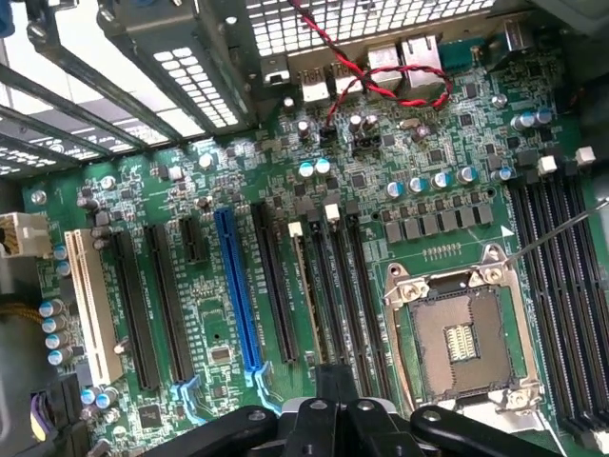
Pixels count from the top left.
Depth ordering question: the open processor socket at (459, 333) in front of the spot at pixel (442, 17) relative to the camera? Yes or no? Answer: no
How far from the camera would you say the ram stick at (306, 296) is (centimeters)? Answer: 20.8
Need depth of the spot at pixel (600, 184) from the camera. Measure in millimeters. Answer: 206
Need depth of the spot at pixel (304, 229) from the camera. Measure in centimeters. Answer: 21.2
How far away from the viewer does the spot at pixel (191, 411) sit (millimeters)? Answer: 200
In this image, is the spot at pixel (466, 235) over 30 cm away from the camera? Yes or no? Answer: no
